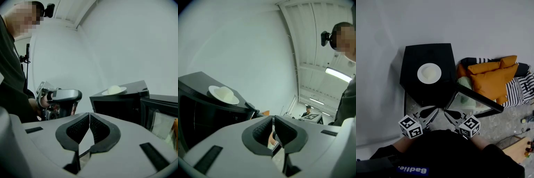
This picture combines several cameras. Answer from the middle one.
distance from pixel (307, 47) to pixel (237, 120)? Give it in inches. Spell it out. eighty-two inches
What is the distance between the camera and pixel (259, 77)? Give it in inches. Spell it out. thirty-five inches
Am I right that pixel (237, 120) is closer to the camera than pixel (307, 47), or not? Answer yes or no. yes
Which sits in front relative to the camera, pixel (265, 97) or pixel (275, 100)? pixel (265, 97)
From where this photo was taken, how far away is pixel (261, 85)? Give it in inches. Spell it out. thirty-eight inches
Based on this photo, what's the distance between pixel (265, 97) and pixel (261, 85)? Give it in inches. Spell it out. thirteen inches
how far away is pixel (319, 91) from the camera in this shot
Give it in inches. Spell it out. eighty-eight inches
